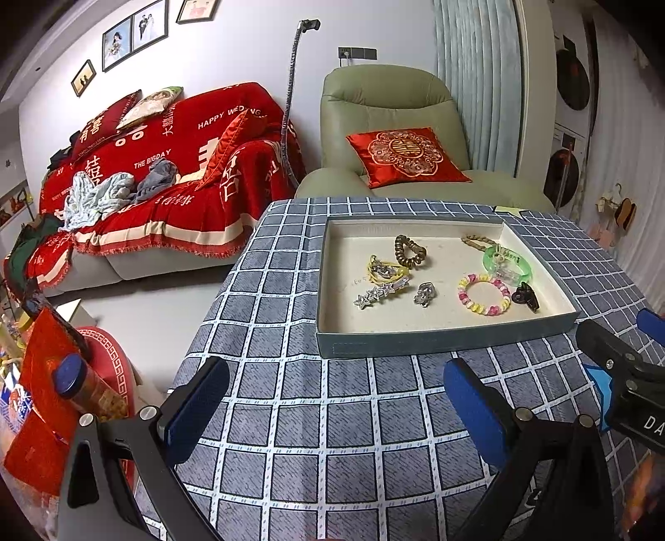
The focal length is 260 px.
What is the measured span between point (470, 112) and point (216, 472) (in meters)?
1.65

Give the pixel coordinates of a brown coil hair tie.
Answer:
(410, 249)

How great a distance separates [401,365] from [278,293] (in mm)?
158

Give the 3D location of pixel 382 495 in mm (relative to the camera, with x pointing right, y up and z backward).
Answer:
(31, -139, -125)

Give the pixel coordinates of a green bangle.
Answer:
(508,263)

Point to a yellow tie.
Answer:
(385,268)

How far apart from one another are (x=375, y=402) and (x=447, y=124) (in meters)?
1.39

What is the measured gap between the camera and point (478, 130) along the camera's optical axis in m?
1.03

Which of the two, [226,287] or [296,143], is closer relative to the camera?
[226,287]

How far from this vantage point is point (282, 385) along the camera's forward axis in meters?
0.20

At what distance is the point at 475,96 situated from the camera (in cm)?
94.5

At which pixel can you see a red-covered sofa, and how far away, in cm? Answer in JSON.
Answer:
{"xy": [156, 213], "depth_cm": 85.9}

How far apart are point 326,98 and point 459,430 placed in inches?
54.31

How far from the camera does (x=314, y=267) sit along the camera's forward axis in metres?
0.32

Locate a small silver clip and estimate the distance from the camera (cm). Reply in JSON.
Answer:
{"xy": [425, 293], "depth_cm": 26.0}

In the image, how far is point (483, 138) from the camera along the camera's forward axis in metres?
1.03

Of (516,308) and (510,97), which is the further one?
(510,97)

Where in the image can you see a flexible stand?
(291,95)

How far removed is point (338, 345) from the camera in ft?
0.67

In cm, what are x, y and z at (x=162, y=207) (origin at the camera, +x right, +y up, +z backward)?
(-73.2, 32.4, -87.0)

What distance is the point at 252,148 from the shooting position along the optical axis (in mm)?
780

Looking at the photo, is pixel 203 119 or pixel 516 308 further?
pixel 203 119

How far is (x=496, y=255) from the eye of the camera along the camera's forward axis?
1.003 ft
